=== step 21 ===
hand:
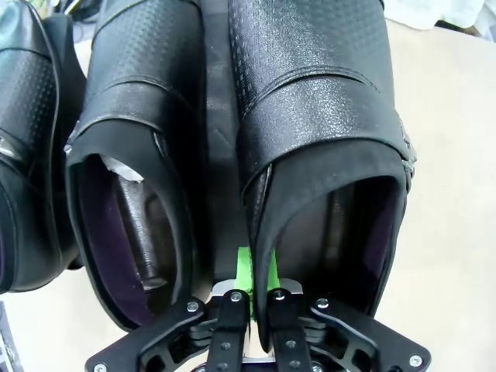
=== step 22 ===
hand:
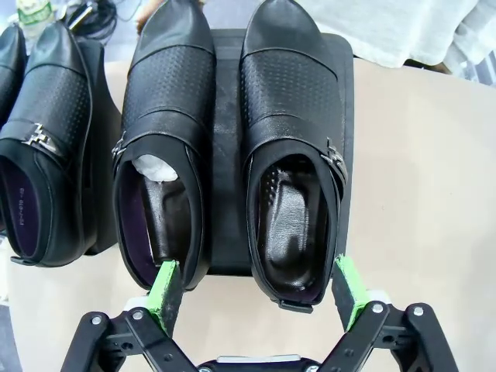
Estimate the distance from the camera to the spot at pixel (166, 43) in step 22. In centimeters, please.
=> 22 cm or so.
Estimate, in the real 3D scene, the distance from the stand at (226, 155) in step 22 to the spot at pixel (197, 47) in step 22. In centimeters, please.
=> Just about 11 cm.
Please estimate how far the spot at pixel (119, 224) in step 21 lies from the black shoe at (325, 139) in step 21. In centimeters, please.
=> Roughly 15 cm in a straight line.
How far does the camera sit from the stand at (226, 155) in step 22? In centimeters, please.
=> It's about 27 cm away.
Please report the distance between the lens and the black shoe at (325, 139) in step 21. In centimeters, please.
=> Around 8 cm.
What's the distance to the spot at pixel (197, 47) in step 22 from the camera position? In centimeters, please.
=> It's about 22 cm away.
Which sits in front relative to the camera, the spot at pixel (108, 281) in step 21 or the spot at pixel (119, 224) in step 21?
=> Closer: the spot at pixel (108, 281) in step 21
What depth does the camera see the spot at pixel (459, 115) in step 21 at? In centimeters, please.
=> I'd estimate 26 cm.
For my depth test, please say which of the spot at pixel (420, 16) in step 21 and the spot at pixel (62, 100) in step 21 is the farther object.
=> That would be the spot at pixel (420, 16) in step 21.
